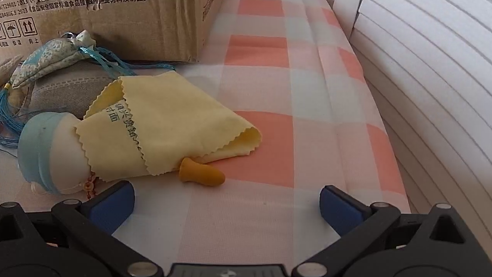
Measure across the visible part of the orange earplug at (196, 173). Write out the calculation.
Physical span ≈ 2.5 cm
Edge pixels: (179, 167), (222, 183)
Apparent span = √((222 − 179)² + (183 − 167)²) = 46 px
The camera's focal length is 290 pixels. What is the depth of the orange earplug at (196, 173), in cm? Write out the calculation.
Distance from the camera = focal length × physical span ÷ apparent span = 290 × 2.5 ÷ 46 = 15.8 cm
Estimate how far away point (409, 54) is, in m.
0.275
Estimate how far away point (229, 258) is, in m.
0.125
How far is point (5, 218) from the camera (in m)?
0.067
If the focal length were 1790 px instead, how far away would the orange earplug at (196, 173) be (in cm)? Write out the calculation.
Distance from the camera = focal length × physical span ÷ apparent span = 1790 × 2.5 ÷ 46 = 97.3 cm
